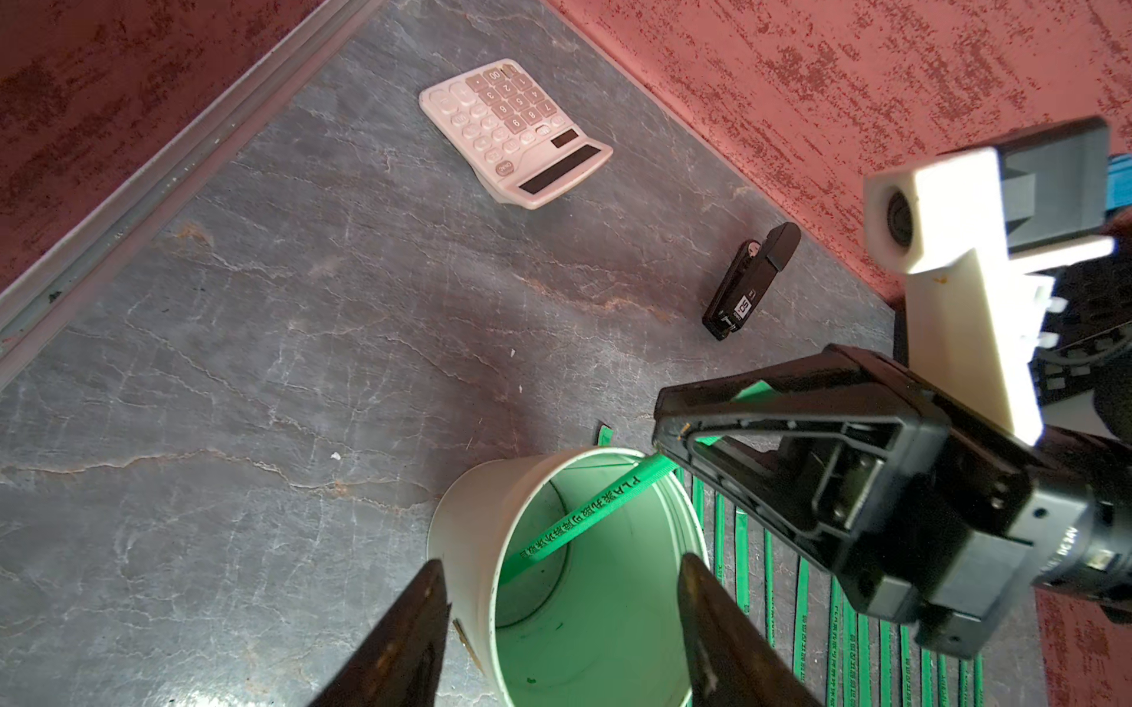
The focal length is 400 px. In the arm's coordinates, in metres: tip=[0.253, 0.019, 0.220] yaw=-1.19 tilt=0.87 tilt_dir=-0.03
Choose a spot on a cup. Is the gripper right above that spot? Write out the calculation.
Cup: pixel (464, 581)
Spot straight below the gripper: (492, 544)
Error right in the image ≈ -0.002 m
Error up in the image ≈ -0.016 m
Image right, in the arm's axes = (cos(yaw), sin(yaw)) = (cos(-1.19), sin(-1.19)) = (0.372, -0.928)
Image up, in the arm's axes = (-sin(yaw), cos(yaw)) = (0.928, 0.372)
Move = error right × image right + error up × image up = -0.002 × (0.372, -0.928) + (-0.016) × (0.928, 0.372) = (-0.016, -0.004) m
Goal = tip + move = (0.253, 0.019) + (-0.016, -0.004) = (0.237, 0.015) m
Distance to move = √((-0.016)² + (-0.004)²) = 0.016 m
Lined up (within 0.02 m)? 0.016 < 0.02, so yes
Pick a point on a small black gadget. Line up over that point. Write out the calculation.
Small black gadget: pixel (750, 282)
Spot straight below the gripper: (492, 544)
Error right in the image ≈ 0.299 m
Error up in the image ≈ 0.212 m
Image right, in the arm's axes = (cos(yaw), sin(yaw)) = (cos(-1.19), sin(-1.19)) = (0.372, -0.928)
Image up, in the arm's axes = (-sin(yaw), cos(yaw)) = (0.928, 0.372)
Move = error right × image right + error up × image up = 0.299 × (0.372, -0.928) + 0.212 × (0.928, 0.372) = (0.308, -0.199) m
Goal = tip + move = (0.253, 0.019) + (0.308, -0.199) = (0.561, -0.180) m
Distance to move = √(0.308² + (-0.199)²) = 0.367 m
Lined up already (within 0.02 m)? 0.367 ≥ 0.02, so no
